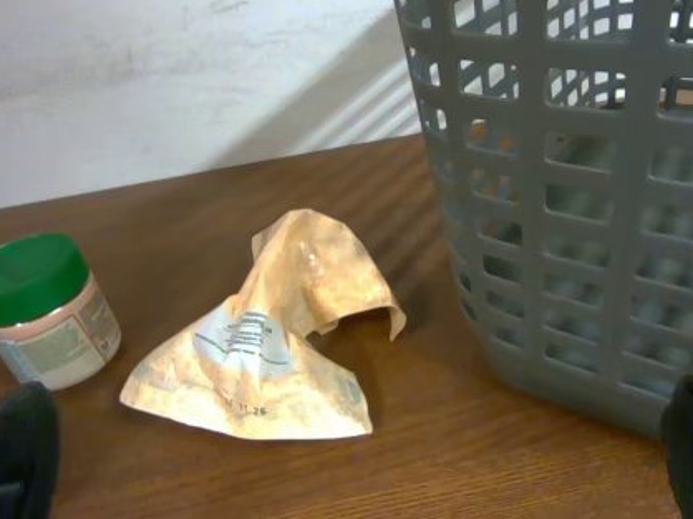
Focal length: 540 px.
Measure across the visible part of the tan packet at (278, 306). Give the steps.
True span ~ 13.6 cm
Opposite edges: (238, 435), (309, 210)
Span in the image = sqrt((309 - 238)**2 + (435 - 210)**2) = 236 px
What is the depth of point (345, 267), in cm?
33.9
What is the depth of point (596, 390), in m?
0.267
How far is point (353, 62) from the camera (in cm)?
58.0
